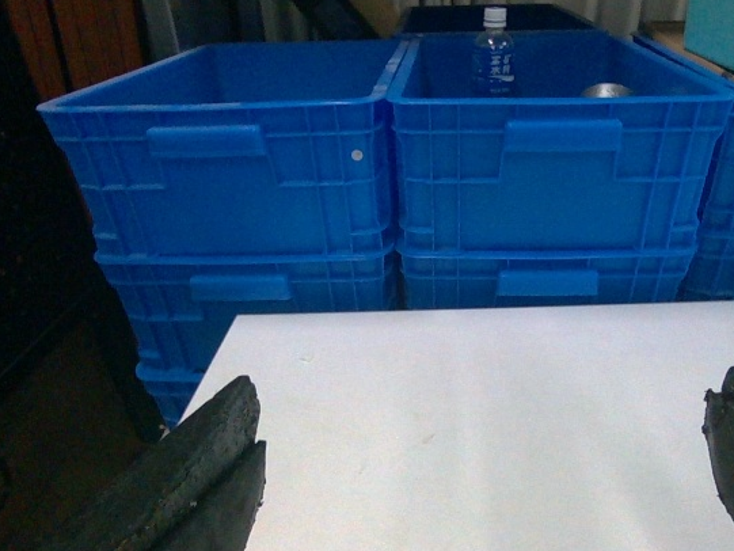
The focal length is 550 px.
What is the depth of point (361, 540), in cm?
35.0
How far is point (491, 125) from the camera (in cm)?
49.5
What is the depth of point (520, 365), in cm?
49.6
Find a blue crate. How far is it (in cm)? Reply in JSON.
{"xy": [228, 148], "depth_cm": 48.8}
